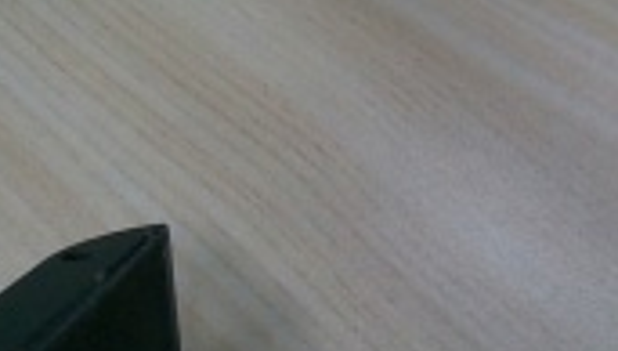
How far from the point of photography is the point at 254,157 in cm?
11.8

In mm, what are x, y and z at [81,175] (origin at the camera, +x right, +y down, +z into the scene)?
(-32, 0, 122)

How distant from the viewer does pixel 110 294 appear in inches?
2.92

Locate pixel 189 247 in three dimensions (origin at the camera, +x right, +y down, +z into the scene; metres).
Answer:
(-0.016, 0.010, 0.113)

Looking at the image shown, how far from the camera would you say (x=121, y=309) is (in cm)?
7.6

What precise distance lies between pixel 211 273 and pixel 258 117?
25mm

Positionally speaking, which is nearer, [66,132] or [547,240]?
[547,240]

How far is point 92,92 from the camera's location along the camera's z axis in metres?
0.129

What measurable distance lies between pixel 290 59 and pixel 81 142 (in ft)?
0.109

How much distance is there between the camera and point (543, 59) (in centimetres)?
11.8

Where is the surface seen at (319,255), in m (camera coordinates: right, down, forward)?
(0.002, 0.011, 0.109)

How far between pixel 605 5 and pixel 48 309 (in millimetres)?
94

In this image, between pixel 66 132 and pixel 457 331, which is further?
pixel 66 132

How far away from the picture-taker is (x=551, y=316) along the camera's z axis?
3.89 inches

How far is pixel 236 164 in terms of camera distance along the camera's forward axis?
0.118 metres

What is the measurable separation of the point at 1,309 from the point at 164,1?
0.249 ft

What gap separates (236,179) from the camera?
0.117m

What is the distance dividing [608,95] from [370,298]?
1.86 inches

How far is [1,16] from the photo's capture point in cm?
13.9

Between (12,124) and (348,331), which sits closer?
(348,331)

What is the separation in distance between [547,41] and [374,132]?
1.23 inches
